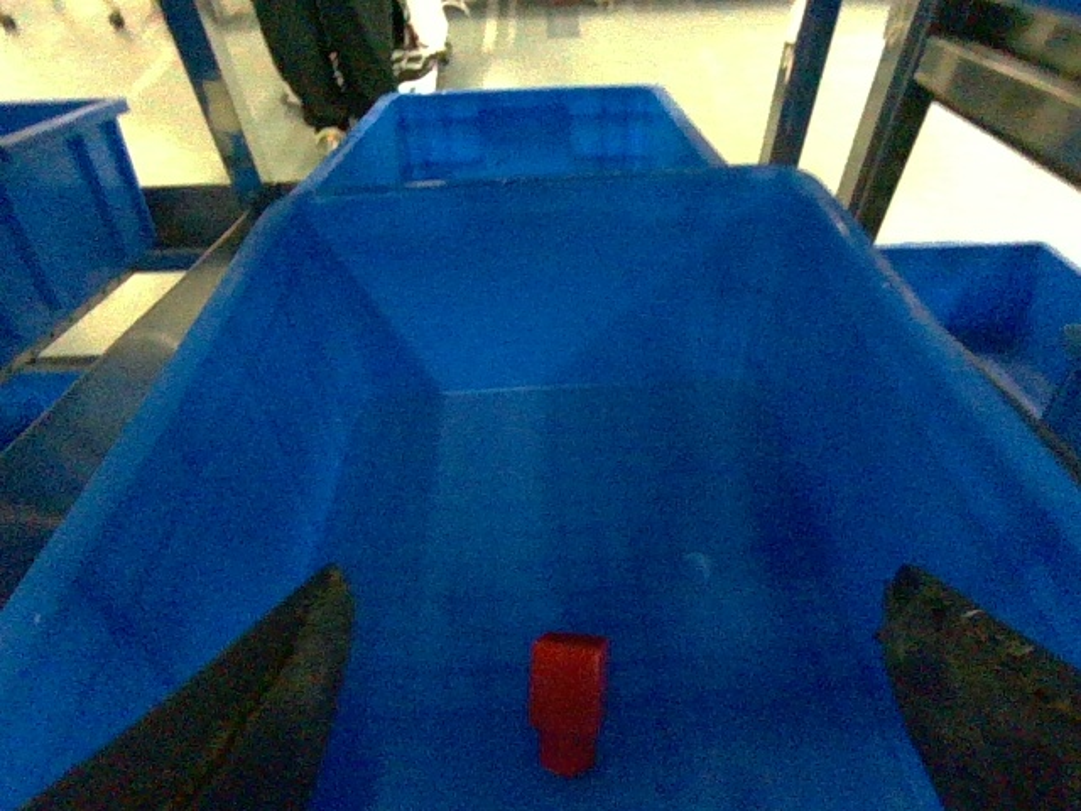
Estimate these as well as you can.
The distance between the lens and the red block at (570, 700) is 28.0 cm.
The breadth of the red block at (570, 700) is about 3.1 cm.
